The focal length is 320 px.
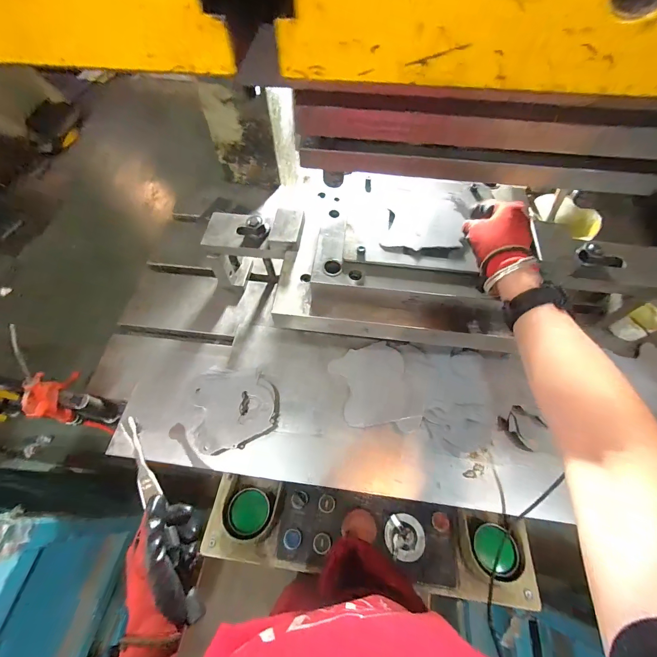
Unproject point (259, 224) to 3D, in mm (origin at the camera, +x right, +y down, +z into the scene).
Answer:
(-121, -181, 553)

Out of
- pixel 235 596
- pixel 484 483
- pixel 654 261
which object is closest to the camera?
pixel 484 483

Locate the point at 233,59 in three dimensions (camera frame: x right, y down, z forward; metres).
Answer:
(-0.045, -0.126, 0.149)

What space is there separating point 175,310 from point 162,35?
1.990 feet

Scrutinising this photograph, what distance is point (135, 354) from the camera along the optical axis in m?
0.623

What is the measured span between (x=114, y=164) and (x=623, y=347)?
116.46 inches

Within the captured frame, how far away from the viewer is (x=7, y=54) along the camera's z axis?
15.2cm

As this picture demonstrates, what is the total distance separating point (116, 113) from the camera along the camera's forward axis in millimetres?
2080

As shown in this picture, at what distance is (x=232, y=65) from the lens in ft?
0.492

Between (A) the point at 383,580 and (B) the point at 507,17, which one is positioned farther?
(A) the point at 383,580

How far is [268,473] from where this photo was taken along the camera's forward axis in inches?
20.68

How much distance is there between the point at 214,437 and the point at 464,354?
0.455m

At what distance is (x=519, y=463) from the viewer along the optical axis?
51.3cm

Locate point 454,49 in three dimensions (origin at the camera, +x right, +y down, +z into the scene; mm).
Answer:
(54, -120, 136)

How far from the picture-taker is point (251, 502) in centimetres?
53.4

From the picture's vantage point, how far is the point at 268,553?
52.3 cm

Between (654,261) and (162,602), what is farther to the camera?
(654,261)

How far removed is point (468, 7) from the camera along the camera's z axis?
12.4 cm

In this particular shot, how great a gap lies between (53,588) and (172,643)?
1.963ft

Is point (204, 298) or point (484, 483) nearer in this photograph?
point (484, 483)

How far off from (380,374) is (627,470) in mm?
376

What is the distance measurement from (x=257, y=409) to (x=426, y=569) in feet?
1.246

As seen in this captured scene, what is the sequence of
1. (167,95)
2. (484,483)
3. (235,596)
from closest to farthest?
(484,483) < (235,596) < (167,95)
